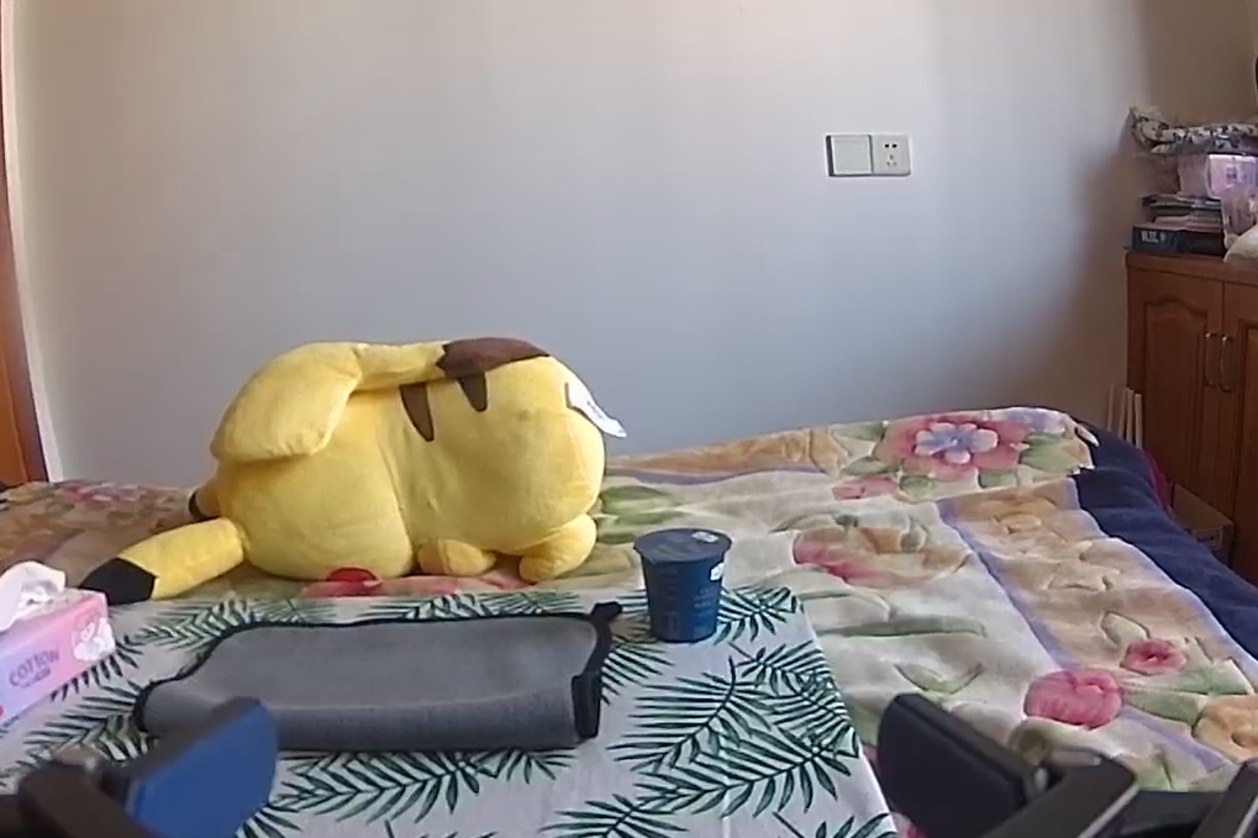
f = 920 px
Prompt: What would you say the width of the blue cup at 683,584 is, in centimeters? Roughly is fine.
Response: Close to 5 centimeters.

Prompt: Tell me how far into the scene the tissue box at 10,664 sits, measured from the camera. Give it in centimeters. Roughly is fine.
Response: It's about 54 centimeters away.

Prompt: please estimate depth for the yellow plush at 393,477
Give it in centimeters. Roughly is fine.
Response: Roughly 83 centimeters.

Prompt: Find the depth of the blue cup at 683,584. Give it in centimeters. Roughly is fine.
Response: Approximately 61 centimeters.

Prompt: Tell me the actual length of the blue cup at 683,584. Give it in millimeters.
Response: 81 millimeters.

